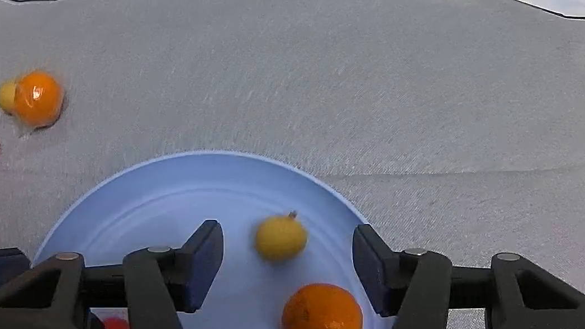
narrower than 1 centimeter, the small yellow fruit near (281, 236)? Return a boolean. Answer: false
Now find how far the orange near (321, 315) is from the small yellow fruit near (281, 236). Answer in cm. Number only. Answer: 5.2
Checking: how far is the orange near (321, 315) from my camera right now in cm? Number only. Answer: 17.5
